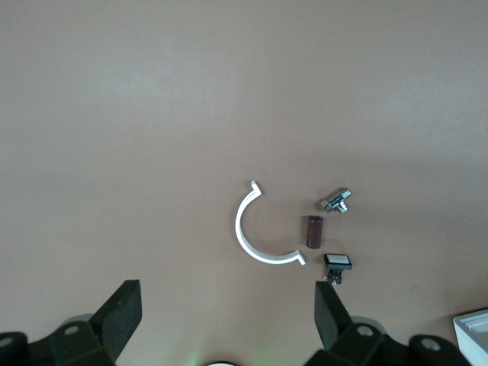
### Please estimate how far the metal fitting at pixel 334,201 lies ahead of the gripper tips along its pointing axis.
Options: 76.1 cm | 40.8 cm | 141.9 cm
40.8 cm

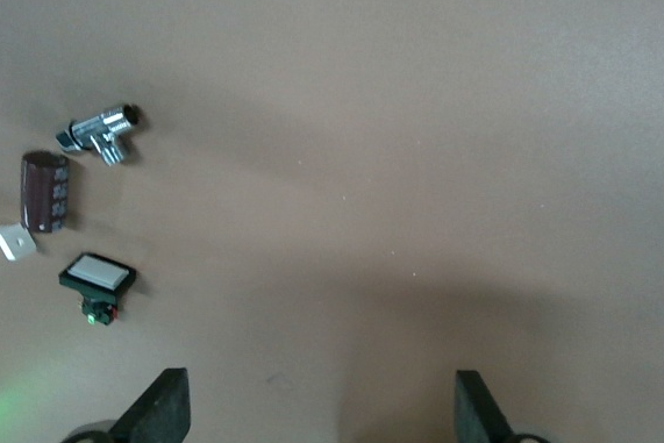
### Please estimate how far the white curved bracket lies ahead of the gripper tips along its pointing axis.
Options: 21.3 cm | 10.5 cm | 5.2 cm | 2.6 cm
21.3 cm

